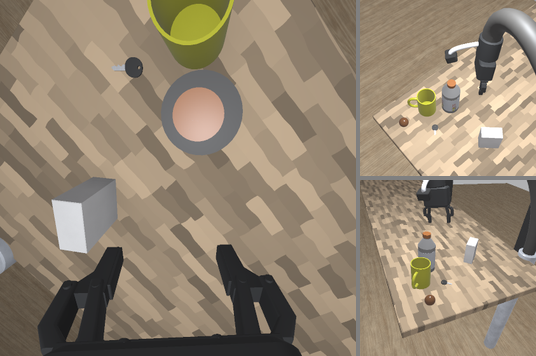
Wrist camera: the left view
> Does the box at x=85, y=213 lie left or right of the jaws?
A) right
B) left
B
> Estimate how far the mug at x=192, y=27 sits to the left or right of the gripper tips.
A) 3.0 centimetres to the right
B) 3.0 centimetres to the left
A
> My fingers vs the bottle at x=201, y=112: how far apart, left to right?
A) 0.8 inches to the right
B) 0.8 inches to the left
A
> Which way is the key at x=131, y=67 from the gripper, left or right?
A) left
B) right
A
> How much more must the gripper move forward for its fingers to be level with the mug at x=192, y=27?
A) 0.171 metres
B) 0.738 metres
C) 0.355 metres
A
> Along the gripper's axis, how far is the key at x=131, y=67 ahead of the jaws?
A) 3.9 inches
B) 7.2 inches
B
